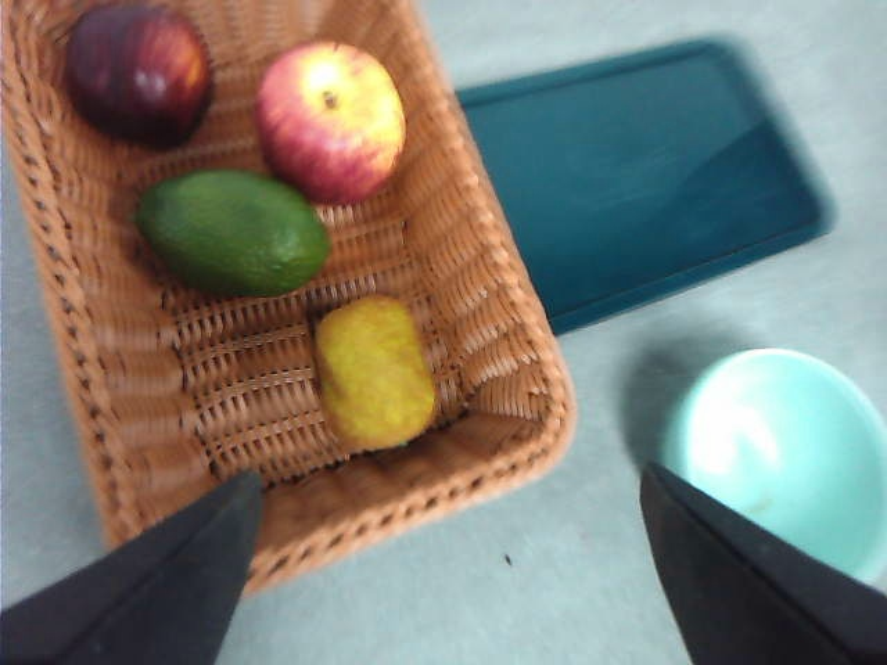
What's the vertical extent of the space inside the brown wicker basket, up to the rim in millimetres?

53

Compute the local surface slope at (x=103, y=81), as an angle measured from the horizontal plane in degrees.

46

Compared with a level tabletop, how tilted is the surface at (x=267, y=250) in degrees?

31

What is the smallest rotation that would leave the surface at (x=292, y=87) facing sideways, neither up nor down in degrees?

76

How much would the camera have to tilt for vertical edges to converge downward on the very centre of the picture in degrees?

20

